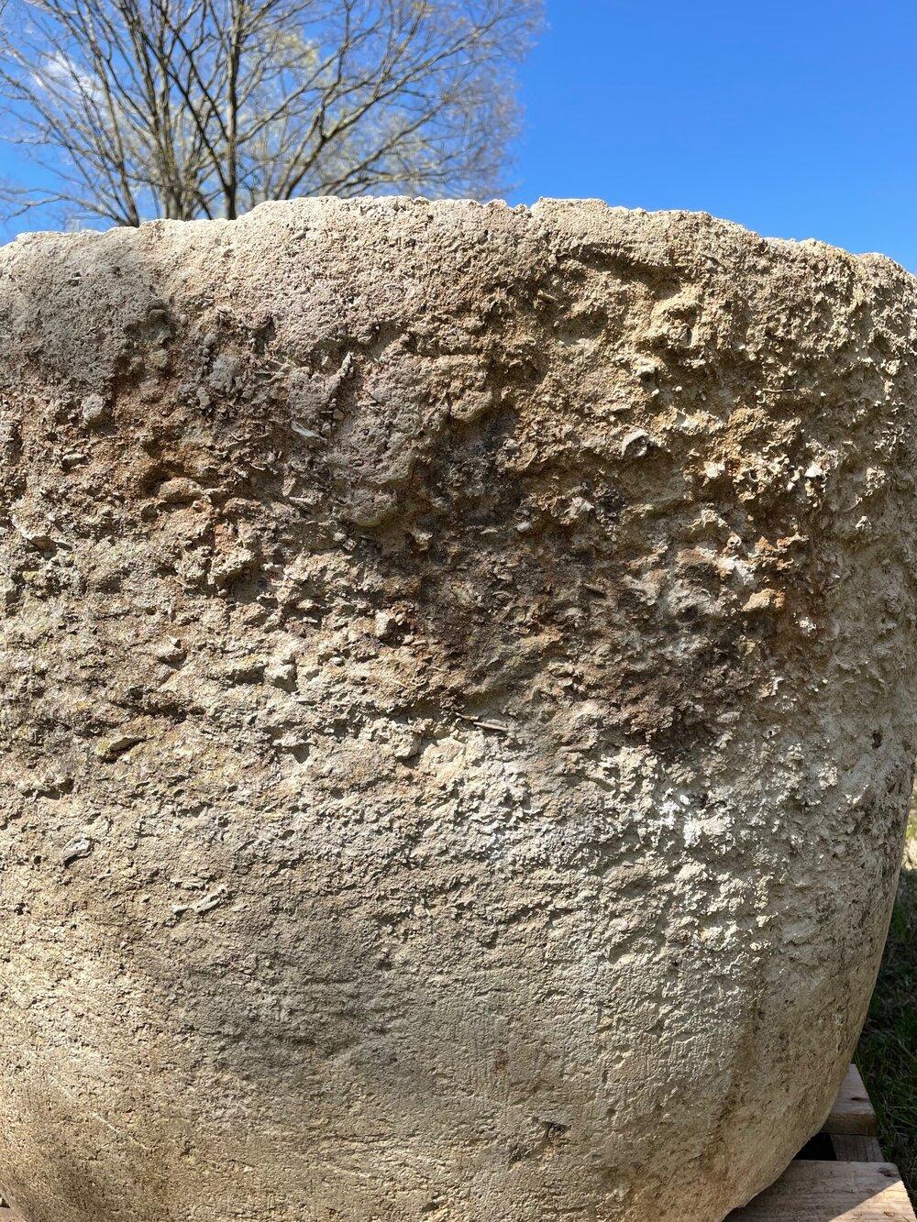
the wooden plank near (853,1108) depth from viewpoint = 143 cm
